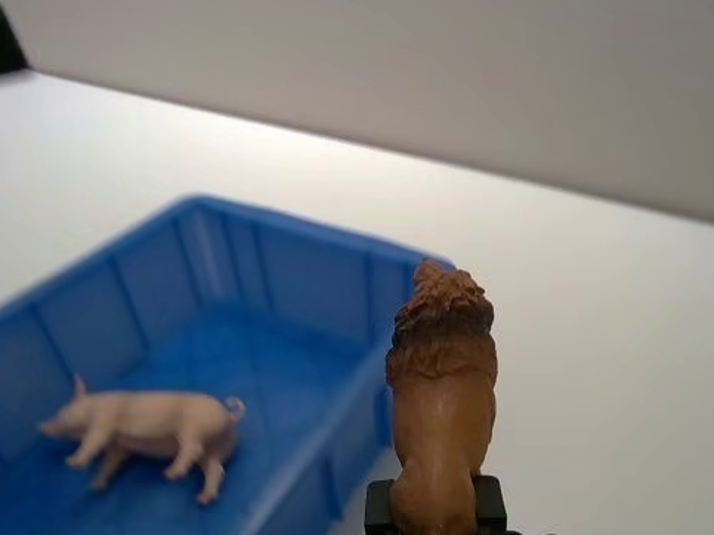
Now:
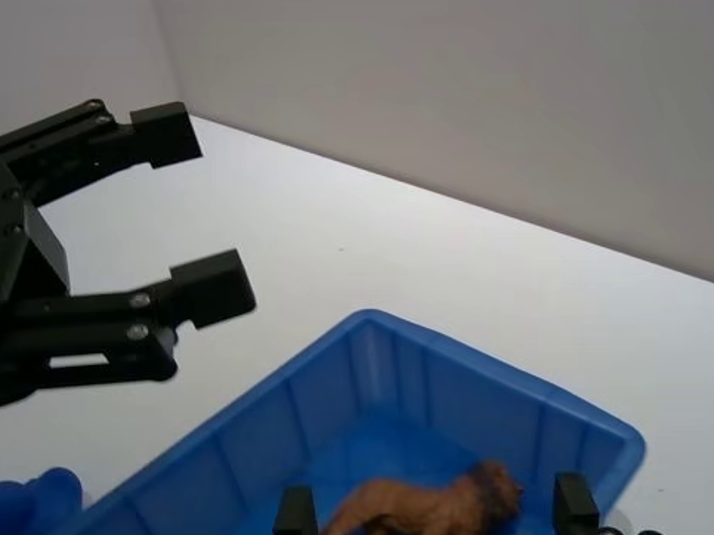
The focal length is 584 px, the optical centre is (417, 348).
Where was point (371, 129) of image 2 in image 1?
[202, 69]
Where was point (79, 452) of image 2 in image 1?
out of view
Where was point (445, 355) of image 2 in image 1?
[273, 226]
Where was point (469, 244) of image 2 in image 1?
[308, 169]
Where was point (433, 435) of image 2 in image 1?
[276, 319]
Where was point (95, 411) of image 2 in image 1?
out of view
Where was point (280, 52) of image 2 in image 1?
out of view
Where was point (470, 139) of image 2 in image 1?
[300, 70]
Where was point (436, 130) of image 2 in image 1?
[266, 64]
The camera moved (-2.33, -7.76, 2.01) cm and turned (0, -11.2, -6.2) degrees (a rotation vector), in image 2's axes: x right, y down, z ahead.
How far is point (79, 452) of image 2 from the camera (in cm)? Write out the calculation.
Match in image 1: out of view, so can't triangulate
Estimated depth ≈ 36.9 cm
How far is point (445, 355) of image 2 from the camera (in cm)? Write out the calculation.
Match in image 1: (273, 226)
Lens distortion: small
Without the rotation = (273, 226) rotated by (0, 11.2, 6.2) degrees = (403, 221)
Shift in y = 221 − 355 = -134 px
Pixels from centre = 221 − 348 = -127 px
Depth = (focal length × move down − pixels from centre × move ahead) ÷ shift = (584 × (-7.76) − (-127) × 2.01) ÷ (-134) = (-4531.84 − (-255.27)) ÷ (-134) = -4276.57 ÷ (-134) = 31.9 cm
